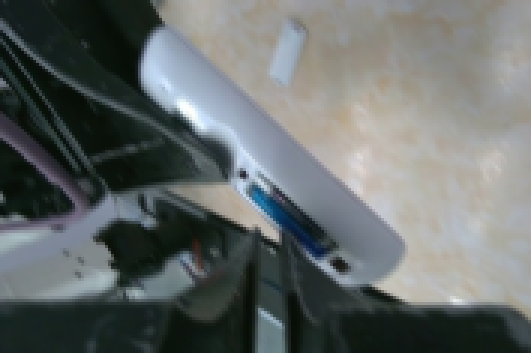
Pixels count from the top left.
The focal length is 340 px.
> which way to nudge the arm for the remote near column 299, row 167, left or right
right
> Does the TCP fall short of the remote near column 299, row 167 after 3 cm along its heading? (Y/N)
N
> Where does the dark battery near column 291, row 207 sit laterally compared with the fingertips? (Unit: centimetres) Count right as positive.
0.9
